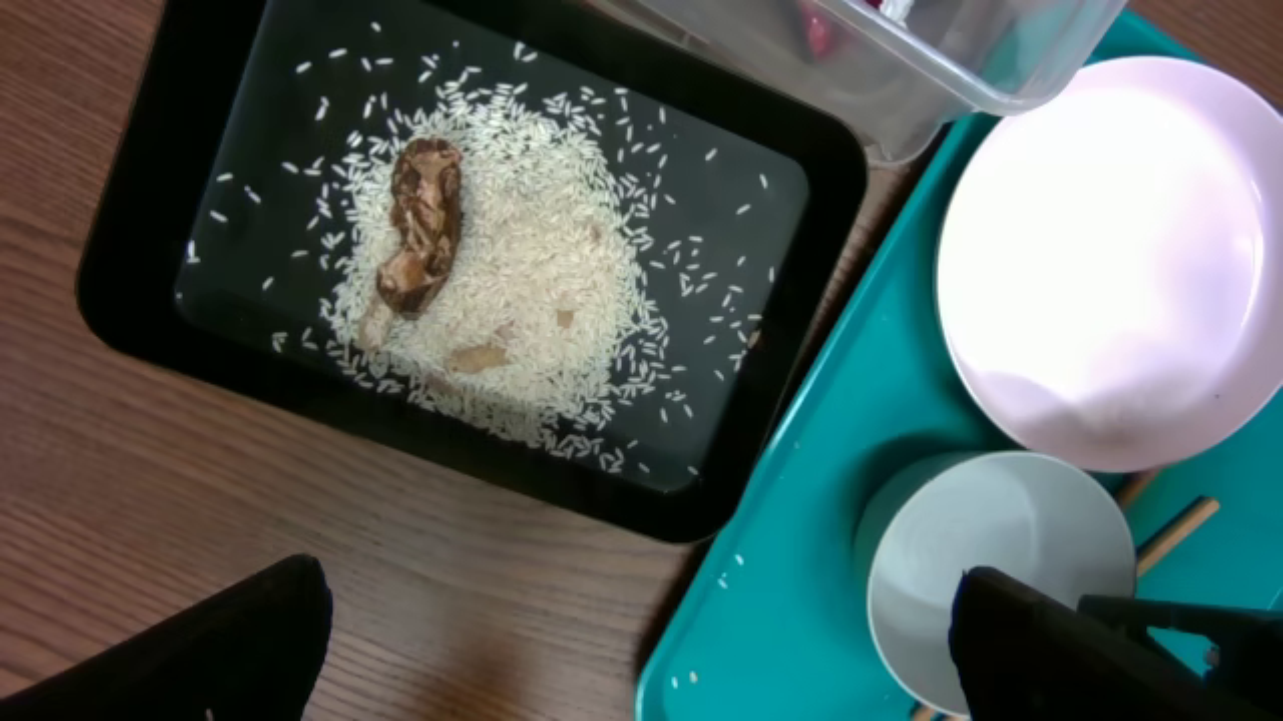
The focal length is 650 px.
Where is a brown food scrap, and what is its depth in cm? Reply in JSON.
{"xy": [417, 221], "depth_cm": 26.1}
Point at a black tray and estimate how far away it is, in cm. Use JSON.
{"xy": [139, 221], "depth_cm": 25.6}
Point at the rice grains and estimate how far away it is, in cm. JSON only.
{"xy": [552, 301], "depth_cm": 28.8}
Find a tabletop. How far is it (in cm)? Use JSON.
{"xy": [121, 541], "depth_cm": 29.4}
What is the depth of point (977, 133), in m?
0.29
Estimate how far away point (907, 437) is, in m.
0.31
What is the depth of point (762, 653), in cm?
32.2
